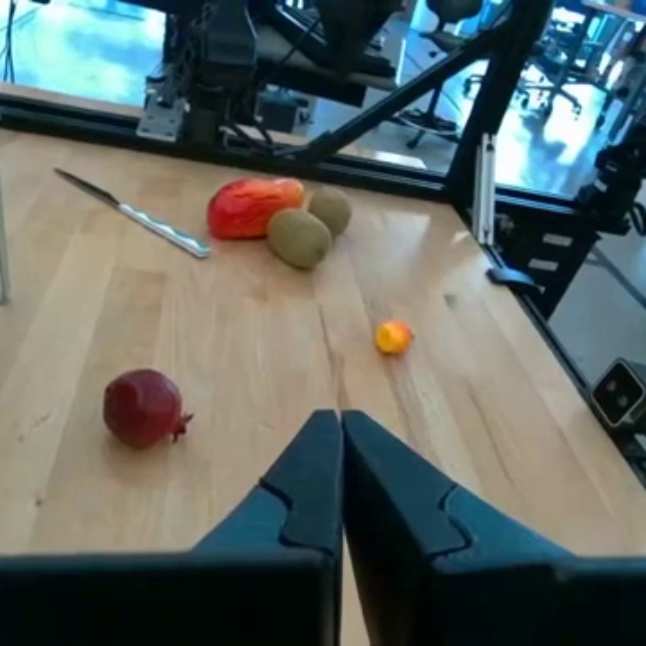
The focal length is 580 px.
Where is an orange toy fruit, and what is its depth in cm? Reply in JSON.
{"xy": [246, 203], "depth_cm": 59.6}
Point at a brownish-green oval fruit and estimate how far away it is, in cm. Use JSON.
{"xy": [298, 234], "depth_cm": 57.9}
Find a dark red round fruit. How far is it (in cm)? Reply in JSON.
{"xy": [146, 419], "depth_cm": 35.0}
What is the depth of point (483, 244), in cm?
74.1
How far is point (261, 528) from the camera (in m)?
0.063
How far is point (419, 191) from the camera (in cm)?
82.3
